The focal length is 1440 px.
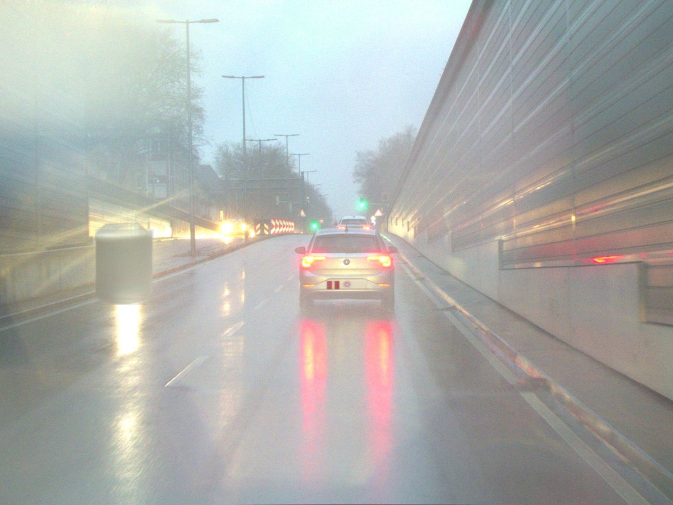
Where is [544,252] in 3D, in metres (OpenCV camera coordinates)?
(2.86, 0.00, 19.76)

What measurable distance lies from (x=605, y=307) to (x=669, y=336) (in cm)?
306

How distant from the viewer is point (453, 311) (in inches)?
984

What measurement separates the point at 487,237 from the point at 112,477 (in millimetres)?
21205

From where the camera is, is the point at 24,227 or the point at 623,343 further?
the point at 24,227

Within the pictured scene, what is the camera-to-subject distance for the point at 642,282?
1241cm

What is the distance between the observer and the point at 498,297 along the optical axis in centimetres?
2650

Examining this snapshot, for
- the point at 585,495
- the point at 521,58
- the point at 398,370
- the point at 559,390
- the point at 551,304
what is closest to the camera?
the point at 585,495

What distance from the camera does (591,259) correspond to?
15.7 m

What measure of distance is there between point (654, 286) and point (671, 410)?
1.25 m

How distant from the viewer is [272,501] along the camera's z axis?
8.18 meters

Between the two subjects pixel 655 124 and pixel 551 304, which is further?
pixel 551 304

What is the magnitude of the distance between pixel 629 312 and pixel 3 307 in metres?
12.5

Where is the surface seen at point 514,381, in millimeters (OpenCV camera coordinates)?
(1781, 1279, 14408)

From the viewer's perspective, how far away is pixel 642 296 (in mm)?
12418

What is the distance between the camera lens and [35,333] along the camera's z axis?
24.9 metres

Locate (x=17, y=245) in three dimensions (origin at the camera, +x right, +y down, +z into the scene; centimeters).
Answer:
(-543, -11, 2456)

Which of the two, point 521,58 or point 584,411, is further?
point 521,58

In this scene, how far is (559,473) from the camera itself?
355 inches

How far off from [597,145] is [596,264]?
1.24 metres

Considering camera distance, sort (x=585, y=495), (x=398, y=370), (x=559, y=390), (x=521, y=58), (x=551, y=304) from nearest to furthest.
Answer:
(x=585, y=495) < (x=559, y=390) < (x=551, y=304) < (x=521, y=58) < (x=398, y=370)

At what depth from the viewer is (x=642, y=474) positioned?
9006 mm

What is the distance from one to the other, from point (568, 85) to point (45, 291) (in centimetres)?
1184
